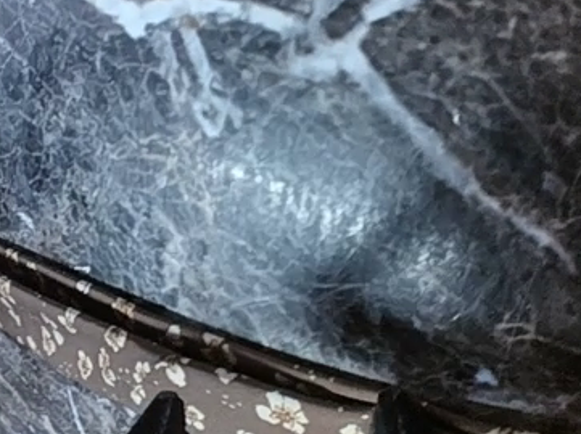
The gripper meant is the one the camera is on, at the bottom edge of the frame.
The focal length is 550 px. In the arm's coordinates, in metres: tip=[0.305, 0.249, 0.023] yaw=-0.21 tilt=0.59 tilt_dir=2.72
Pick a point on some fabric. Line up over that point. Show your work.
Fabric: at (285, 417)
Spot straight below the gripper: (303, 392)
Offset right in the picture ≈ -0.004 m
Offset up in the picture ≈ -0.009 m
Picture right, in the arm's axes = (cos(yaw), sin(yaw)) = (cos(-0.21), sin(-0.21)) = (0.978, -0.208)
Picture up, in the arm's axes = (-sin(yaw), cos(yaw)) = (0.208, 0.978)
Move = offset right × picture right + offset up × picture up = -0.004 × (0.978, -0.208) + (-0.009) × (0.208, 0.978) = (-0.006, -0.008) m
New position = tip + move = (0.305, 0.249) + (-0.006, -0.008) = (0.299, 0.241) m
Distance to move = √((-0.006)² + (-0.008)²) = 0.010 m
Lined up before the move (within 0.02 m)? 0.010 < 0.02, so yes
